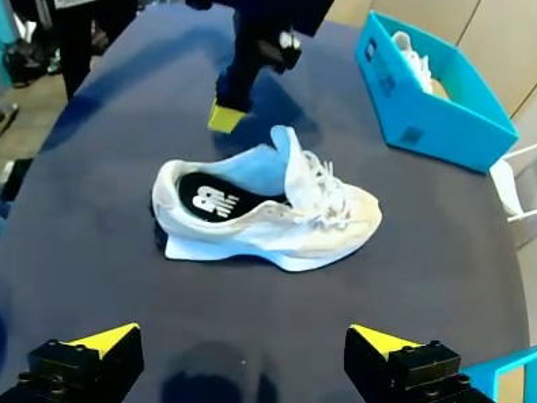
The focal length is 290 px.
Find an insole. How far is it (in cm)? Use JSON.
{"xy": [212, 198], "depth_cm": 31.3}
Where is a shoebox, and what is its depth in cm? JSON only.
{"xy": [457, 123], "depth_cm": 39.4}
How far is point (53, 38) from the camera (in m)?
1.65
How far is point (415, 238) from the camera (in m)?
0.40
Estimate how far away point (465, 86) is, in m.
0.52
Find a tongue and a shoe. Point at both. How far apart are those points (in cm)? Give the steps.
Tongue: at (309, 200), depth ≈ 27.9 cm
Shoe: at (269, 203), depth ≈ 26.5 cm
Difference in the image plane ≈ 4.1 cm
Depth difference = 27.9 − 26.5 = 1.4 cm
Distance = √(difference in the image plane² + depth difference²) = √(4.1² + 1.4²) = 4.3 cm
